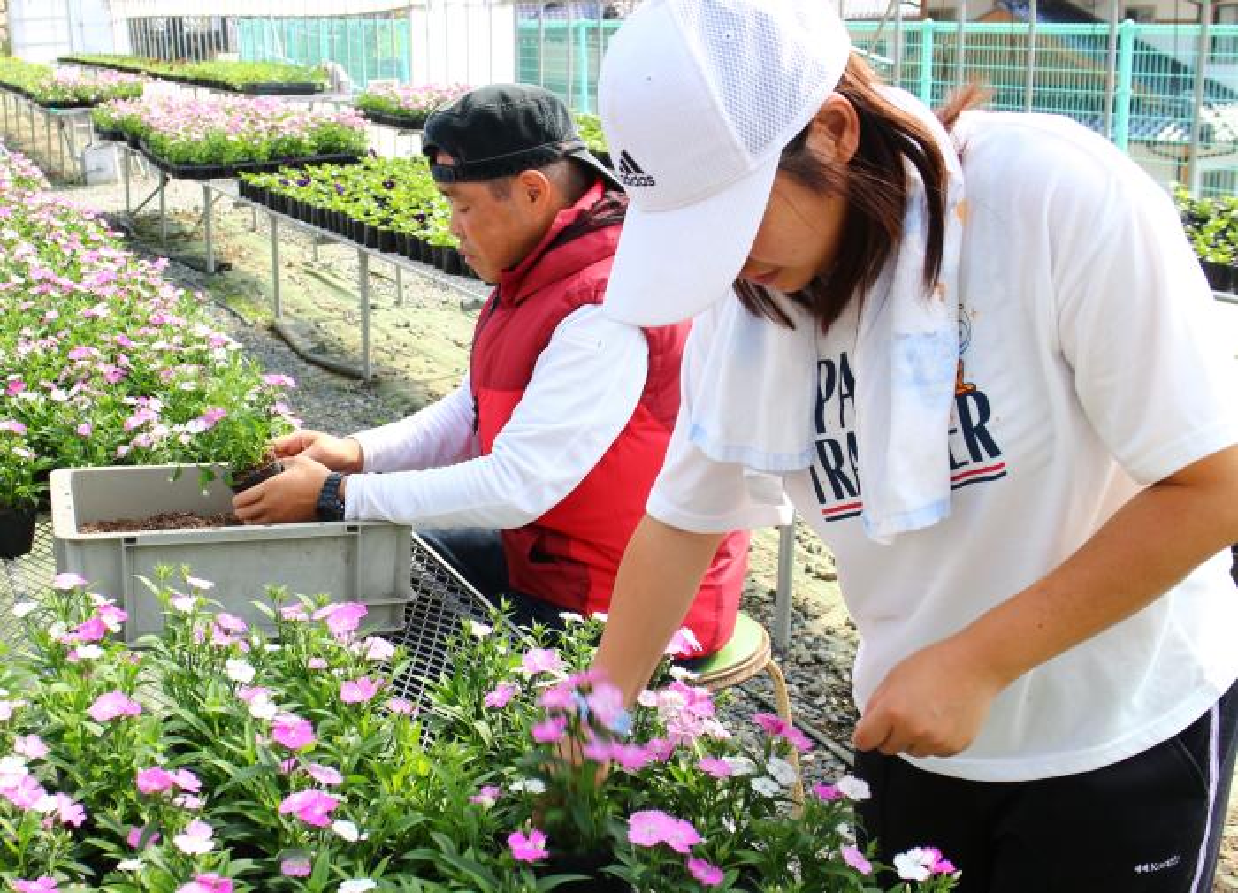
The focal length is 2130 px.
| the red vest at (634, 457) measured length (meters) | 0.66 |
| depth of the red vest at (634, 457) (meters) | 3.20 |
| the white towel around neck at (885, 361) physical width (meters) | 0.36 |
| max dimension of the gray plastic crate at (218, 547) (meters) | 0.50 |
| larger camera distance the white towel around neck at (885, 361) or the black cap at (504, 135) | black cap |
